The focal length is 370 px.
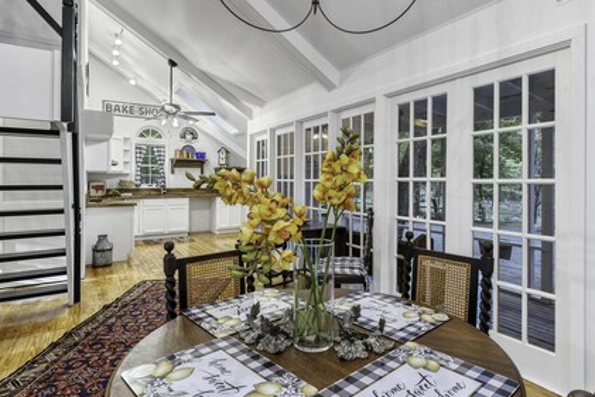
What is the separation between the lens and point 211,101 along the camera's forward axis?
6.62 metres

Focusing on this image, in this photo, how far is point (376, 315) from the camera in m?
1.43

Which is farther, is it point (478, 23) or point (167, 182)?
point (167, 182)

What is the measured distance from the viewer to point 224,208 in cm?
768

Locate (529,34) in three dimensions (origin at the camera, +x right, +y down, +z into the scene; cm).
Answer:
(132, -93, 198)

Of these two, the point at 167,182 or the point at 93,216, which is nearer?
the point at 93,216

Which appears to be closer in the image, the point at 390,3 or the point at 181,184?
the point at 390,3

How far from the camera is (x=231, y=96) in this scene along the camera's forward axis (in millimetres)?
5598

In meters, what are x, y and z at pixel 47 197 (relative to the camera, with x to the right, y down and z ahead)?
(-2.63, -0.03, 4.05)

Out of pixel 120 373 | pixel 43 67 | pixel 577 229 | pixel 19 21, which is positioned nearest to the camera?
pixel 120 373

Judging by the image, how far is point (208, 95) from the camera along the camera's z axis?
21.4 ft

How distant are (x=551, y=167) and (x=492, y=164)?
0.33m

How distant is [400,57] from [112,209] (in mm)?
4229

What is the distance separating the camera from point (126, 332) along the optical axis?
290cm

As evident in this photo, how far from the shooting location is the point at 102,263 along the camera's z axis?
16.2ft

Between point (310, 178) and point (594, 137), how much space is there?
9.76ft

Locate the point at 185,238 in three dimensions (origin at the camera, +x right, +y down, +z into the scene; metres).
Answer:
(-2.12, 0.73, 7.26)

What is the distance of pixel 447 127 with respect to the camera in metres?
2.53

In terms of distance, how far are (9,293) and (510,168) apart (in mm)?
4187

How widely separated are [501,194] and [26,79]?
2.92 metres

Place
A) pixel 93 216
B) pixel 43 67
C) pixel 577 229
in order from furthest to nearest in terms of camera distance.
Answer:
pixel 93 216 → pixel 43 67 → pixel 577 229

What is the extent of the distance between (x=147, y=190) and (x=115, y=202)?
198 cm

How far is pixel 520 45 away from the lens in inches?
79.0
